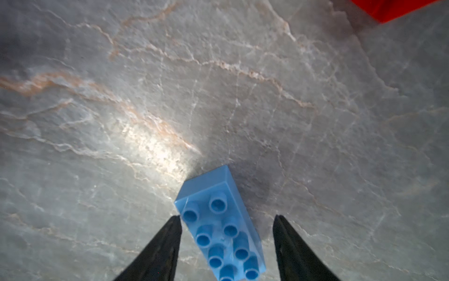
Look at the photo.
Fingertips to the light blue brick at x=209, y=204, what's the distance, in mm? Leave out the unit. 26
